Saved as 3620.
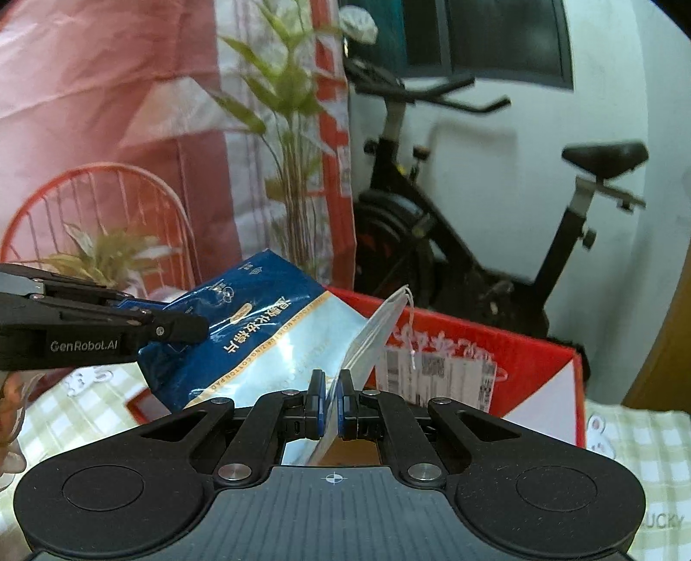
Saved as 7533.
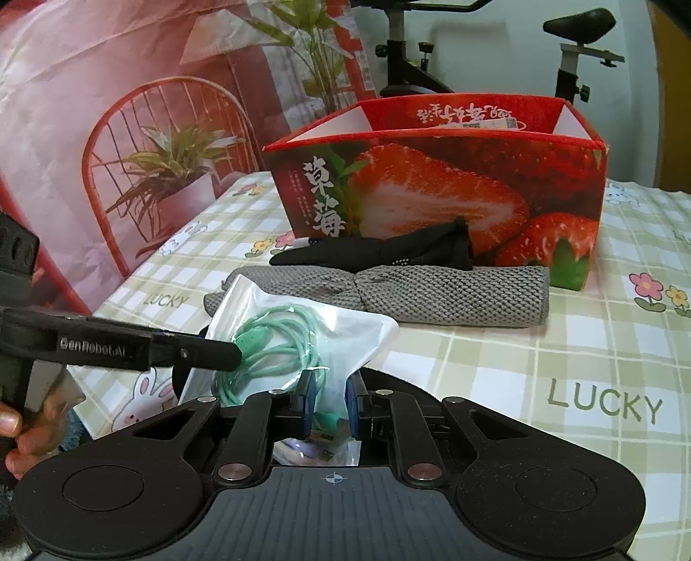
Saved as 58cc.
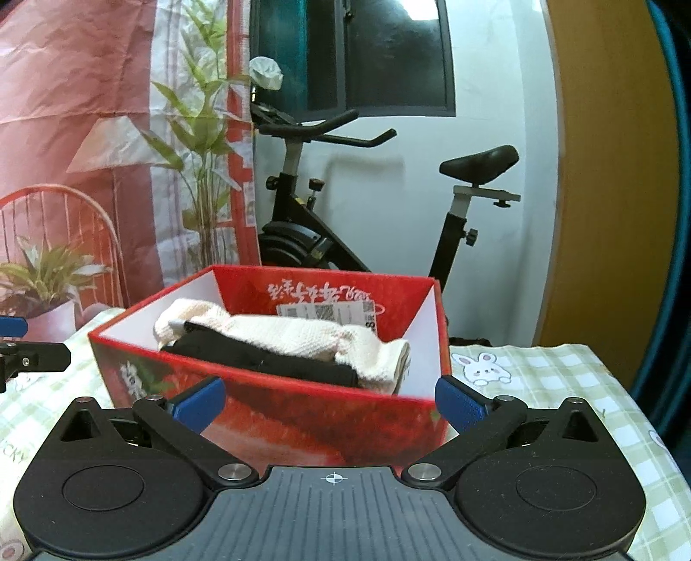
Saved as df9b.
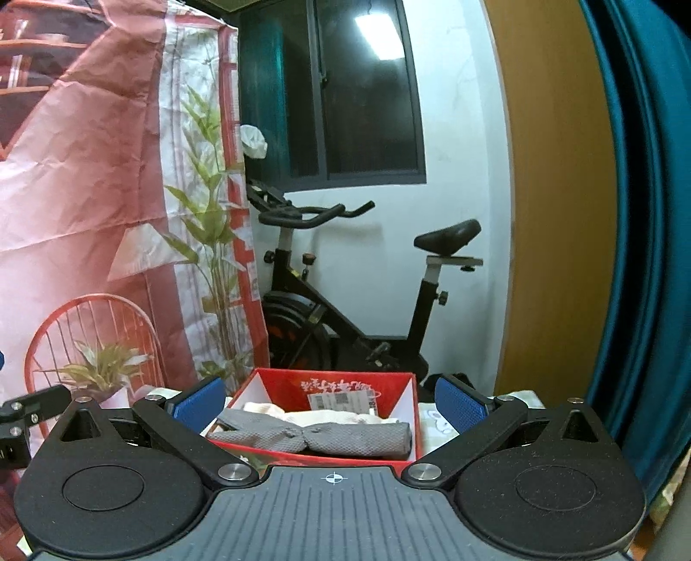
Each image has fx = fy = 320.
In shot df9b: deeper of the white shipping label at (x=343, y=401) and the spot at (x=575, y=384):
The spot at (x=575, y=384)
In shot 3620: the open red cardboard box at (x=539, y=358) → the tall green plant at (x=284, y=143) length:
706mm
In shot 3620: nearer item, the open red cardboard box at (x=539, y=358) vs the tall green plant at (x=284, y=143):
The open red cardboard box
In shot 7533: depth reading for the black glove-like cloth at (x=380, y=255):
276mm
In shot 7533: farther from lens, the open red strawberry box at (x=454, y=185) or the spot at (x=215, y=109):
The spot at (x=215, y=109)
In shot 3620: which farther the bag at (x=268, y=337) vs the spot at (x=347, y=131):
The spot at (x=347, y=131)
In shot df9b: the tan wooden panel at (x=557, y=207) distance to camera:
610mm
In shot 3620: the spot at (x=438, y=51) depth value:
976mm
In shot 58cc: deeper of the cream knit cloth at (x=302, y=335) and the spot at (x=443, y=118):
The spot at (x=443, y=118)
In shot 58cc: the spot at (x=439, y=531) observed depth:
41mm
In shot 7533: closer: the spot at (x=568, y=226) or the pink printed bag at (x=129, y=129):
The spot at (x=568, y=226)
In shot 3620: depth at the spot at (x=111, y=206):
468mm
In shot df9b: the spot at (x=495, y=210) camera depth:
1111mm
